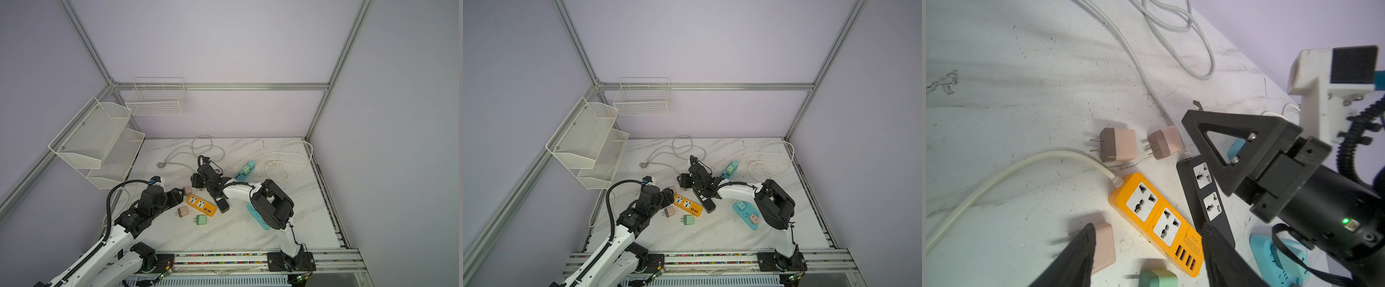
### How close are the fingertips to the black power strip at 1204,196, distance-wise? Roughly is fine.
194 mm.

